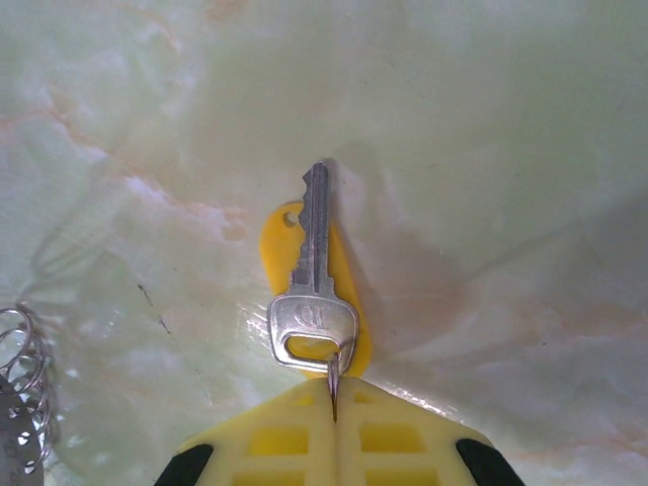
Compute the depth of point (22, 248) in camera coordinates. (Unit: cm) 13 cm.
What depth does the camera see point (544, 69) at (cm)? 8 cm.
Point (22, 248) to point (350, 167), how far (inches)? 5 in.
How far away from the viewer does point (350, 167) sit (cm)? 10 cm.
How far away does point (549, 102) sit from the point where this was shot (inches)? 3 in.
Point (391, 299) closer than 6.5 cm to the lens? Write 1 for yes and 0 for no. 0
